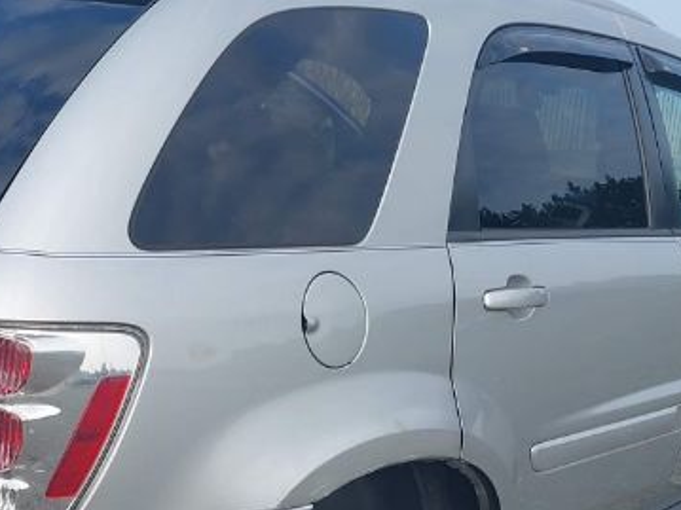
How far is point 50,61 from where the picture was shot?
2.24 meters

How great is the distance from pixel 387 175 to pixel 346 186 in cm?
13

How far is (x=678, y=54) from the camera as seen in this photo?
159 inches

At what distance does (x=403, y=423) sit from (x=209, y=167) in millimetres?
630

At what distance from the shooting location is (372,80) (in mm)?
2711

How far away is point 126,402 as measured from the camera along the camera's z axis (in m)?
2.01

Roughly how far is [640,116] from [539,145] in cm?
59

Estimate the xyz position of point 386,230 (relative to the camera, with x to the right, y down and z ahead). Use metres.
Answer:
(0.09, -0.05, 2.59)

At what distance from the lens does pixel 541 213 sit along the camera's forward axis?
3126 mm

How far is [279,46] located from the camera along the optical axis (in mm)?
2502

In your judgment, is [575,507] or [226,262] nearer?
[226,262]

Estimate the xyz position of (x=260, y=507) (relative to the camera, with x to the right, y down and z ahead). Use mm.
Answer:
(-139, 440, 2178)

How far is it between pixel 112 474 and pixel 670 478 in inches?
86.8

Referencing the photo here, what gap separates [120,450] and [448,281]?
3.05 feet

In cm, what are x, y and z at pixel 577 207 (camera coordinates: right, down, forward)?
(60, -12, 328)

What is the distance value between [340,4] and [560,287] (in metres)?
0.87

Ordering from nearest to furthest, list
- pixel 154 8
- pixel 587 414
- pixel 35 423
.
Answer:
pixel 35 423 < pixel 154 8 < pixel 587 414

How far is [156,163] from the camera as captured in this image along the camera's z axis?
86.1 inches

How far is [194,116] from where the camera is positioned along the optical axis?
7.49 ft

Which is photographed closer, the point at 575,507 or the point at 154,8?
the point at 154,8

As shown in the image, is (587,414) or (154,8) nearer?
(154,8)

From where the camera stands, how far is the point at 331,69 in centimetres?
261

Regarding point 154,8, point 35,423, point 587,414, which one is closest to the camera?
point 35,423
